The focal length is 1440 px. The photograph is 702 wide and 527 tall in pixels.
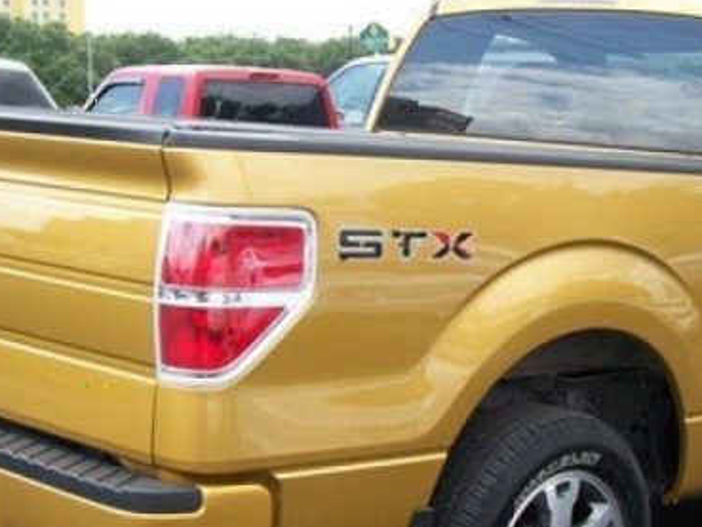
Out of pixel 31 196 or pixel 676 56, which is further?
pixel 676 56

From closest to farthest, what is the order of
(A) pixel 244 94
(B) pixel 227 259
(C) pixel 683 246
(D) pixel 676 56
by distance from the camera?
(B) pixel 227 259, (C) pixel 683 246, (D) pixel 676 56, (A) pixel 244 94

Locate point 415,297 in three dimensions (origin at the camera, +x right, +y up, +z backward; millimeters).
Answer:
(149, -78, -3289)

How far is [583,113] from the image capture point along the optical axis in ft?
15.8

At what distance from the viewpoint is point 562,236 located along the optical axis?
359 cm

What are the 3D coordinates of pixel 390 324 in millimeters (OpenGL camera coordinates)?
(91, -138, -3249)

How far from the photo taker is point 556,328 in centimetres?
357

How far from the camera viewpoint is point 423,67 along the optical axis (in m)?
5.34

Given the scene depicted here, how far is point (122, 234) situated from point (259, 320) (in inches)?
14.4

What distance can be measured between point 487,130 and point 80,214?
6.76 feet

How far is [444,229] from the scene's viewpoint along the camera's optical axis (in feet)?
10.9

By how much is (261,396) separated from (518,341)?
73cm

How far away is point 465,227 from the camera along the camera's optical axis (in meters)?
3.38

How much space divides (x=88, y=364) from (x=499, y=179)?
1056 mm

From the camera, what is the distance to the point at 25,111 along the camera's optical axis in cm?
369

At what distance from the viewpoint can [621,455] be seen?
149 inches

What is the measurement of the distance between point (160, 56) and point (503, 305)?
31.0 metres

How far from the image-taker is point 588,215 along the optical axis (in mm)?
3655

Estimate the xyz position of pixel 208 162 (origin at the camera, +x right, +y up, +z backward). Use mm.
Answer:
(-294, 209, -3024)

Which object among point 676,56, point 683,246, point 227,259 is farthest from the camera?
point 676,56

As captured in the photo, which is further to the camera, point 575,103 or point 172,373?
point 575,103

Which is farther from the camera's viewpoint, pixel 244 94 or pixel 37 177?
pixel 244 94

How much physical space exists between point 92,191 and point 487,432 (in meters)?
1.14
